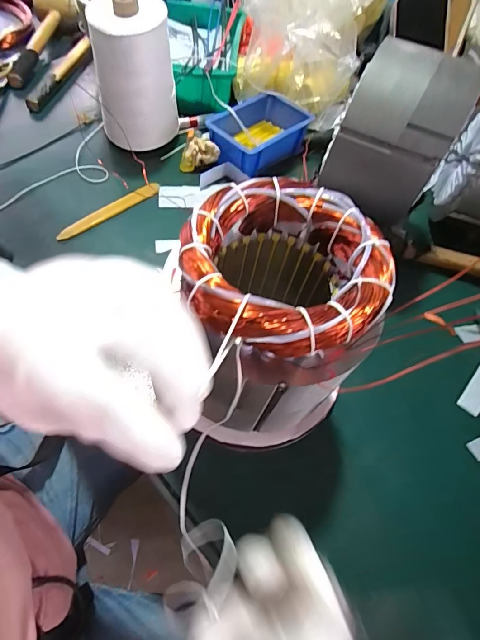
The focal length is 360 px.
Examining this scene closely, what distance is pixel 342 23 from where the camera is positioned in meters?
0.703

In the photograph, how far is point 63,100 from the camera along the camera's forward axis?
2.099ft

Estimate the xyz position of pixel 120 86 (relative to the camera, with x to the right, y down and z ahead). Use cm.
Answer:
(-16.4, -30.7, 49.2)

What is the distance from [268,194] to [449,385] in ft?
1.000

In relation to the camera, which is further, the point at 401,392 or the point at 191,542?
the point at 401,392

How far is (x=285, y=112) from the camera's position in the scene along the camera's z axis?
63.3 cm

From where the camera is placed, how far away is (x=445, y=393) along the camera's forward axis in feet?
1.361

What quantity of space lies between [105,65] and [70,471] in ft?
1.819

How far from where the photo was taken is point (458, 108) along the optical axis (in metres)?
0.371

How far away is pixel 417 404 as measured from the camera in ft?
1.313

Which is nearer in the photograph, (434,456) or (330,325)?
(330,325)

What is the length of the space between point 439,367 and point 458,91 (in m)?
0.268

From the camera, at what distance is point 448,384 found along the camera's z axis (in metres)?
0.421

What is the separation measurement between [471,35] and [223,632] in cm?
86.6

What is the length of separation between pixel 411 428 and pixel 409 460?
0.034 metres

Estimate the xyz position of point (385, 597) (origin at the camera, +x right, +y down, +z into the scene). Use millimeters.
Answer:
(118, 233, 300)

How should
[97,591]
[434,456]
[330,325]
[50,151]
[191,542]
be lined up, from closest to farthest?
[330,325] → [191,542] → [434,456] → [97,591] → [50,151]

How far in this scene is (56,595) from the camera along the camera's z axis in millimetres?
338

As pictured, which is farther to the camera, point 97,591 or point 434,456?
point 97,591

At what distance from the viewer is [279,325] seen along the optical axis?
0.662 feet

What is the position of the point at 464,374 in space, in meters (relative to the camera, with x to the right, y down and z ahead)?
(0.245, 0.066, 0.432)

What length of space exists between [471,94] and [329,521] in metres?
0.414

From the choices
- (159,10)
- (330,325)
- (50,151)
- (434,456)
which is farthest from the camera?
(50,151)
